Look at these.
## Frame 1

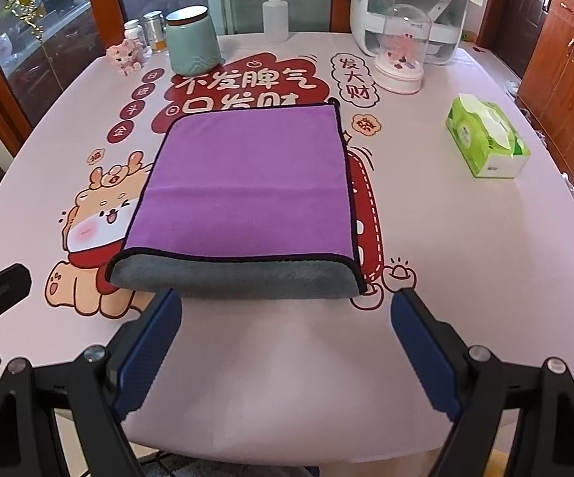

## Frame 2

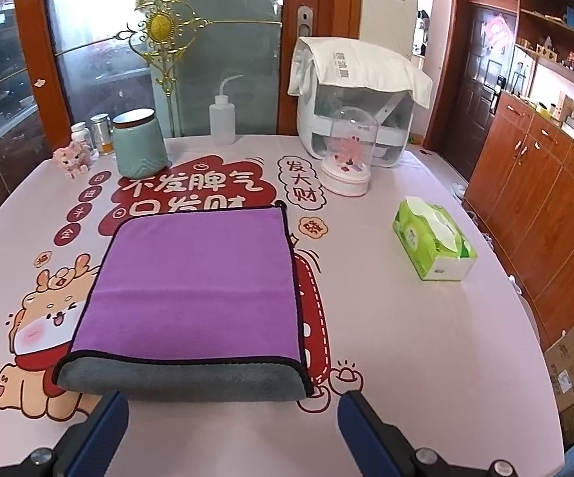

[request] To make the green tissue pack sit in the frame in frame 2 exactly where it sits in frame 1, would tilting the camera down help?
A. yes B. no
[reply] A.
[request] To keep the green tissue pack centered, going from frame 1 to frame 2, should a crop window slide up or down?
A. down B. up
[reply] A.
